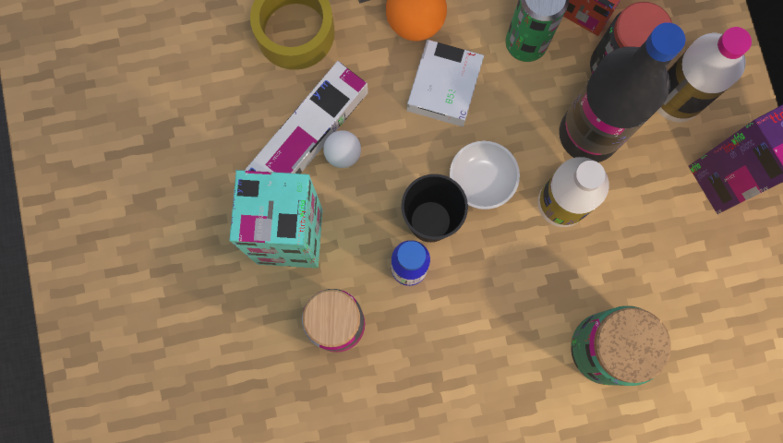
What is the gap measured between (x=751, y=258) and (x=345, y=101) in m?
0.516

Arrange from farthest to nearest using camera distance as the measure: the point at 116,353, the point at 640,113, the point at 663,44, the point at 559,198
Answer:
the point at 116,353
the point at 559,198
the point at 640,113
the point at 663,44

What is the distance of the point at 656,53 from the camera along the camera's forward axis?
30.31 inches

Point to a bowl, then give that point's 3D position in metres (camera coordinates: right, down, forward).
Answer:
(486,173), at (0.114, -0.057, 1.049)

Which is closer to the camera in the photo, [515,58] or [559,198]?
[559,198]

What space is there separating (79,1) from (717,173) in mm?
797

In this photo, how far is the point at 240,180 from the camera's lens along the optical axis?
0.861 metres

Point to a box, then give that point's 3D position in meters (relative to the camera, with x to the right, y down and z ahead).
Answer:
(444, 82), at (0.063, -0.166, 1.043)

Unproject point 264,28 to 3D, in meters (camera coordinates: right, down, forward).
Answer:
(-0.157, -0.239, 1.079)

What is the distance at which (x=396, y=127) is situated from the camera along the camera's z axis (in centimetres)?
106.3

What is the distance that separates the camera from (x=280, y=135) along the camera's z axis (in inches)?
40.20

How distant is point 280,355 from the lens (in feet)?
3.327

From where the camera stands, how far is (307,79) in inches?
42.25

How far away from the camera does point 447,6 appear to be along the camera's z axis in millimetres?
1091

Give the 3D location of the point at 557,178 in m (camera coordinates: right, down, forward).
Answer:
(0.179, -0.046, 0.943)

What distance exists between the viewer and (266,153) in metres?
1.017

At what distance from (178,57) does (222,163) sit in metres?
0.147

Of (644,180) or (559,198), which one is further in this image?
(644,180)

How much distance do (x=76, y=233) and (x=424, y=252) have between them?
1.397 feet
